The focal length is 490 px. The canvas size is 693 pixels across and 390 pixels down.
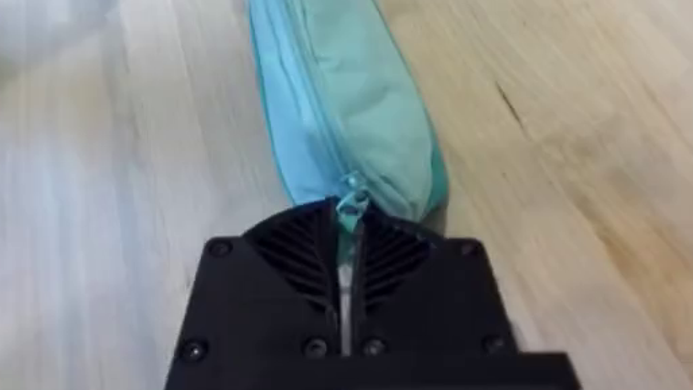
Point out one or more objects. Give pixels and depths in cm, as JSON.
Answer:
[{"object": "zipper", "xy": [297, 85], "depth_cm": 21.6}]

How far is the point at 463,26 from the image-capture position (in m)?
0.31

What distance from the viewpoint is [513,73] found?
0.29 metres

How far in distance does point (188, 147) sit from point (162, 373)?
0.460 feet

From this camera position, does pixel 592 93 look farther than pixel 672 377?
Yes

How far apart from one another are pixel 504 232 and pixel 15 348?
0.30m

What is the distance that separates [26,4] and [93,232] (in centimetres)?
26.1

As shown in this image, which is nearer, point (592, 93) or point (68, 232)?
point (592, 93)

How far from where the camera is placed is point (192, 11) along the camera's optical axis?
0.38 metres

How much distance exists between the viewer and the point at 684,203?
9.41 inches

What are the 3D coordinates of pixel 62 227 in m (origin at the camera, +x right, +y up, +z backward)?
(-0.190, -0.022, -0.329)

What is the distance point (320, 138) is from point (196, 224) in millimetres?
130

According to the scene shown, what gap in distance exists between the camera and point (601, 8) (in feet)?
0.95

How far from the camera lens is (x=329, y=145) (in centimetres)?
21.1

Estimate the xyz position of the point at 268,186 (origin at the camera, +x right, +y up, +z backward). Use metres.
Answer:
(-0.047, 0.005, -0.300)

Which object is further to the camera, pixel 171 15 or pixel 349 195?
pixel 171 15

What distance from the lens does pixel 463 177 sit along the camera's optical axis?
272 mm

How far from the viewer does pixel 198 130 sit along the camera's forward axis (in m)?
0.33
